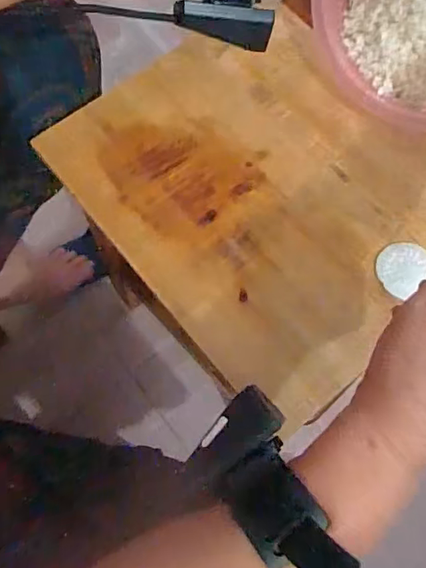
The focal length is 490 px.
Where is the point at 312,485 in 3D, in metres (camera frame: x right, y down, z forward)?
(0.048, 0.097, 0.238)

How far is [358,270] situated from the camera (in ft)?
1.392

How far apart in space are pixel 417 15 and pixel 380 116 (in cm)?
9.2

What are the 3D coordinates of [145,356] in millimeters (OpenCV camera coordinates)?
(-117, 125, 859)

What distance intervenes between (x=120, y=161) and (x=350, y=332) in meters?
0.259

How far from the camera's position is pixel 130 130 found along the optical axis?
47.2cm

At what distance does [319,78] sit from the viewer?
19.26 inches

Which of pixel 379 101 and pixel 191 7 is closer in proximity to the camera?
pixel 191 7

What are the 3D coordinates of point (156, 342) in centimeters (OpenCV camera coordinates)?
(-9.8, 10.2, 86.4)

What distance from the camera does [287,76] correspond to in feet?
1.618

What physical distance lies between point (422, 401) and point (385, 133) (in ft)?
1.029

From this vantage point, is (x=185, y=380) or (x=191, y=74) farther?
(x=185, y=380)

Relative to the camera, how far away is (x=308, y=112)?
18.96 inches

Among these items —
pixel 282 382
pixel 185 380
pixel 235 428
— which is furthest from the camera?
pixel 185 380

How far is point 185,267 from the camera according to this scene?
424 millimetres

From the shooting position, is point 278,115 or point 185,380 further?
point 185,380

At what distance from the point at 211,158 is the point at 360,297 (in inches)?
7.37

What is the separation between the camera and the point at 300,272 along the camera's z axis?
42.4cm

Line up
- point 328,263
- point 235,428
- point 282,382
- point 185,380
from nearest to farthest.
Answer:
point 235,428
point 282,382
point 328,263
point 185,380

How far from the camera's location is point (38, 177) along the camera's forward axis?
0.517 m

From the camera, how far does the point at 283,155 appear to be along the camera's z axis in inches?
18.33

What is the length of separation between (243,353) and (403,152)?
250 mm

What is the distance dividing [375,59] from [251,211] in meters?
0.198
